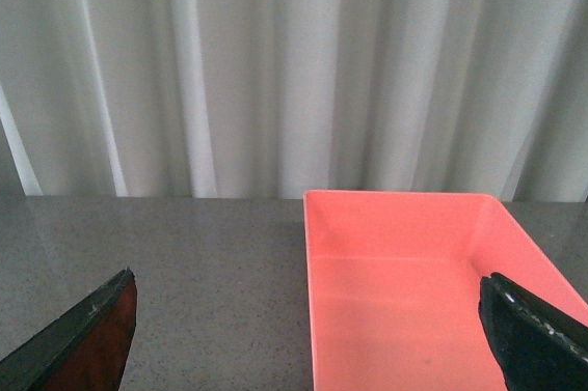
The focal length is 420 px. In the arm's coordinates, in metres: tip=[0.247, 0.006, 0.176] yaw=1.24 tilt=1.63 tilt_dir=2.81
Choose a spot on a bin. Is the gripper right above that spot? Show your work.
Bin: at (402, 311)
Spot straight below the gripper: below the picture
Error right in the picture ~ 0.143 m
Error up in the picture ~ 0.294 m
Picture right, in the arm's axes = (cos(yaw), sin(yaw)) = (cos(1.24), sin(1.24)) = (0.325, 0.946)
Picture up, in the arm's axes = (-sin(yaw), cos(yaw)) = (-0.946, 0.325)
Move = error right * picture right + error up * picture up = 0.143 * (0.325, 0.946) + 0.294 * (-0.946, 0.325) = (-0.232, 0.231) m
New position = tip + move = (0.247, 0.006) + (-0.232, 0.231) = (0.015, 0.237) m
Distance to move = sqrt((-0.232)**2 + 0.231**2) = 0.327 m
Lined up (within 0.02 m)? 0.327 >= 0.02, so no
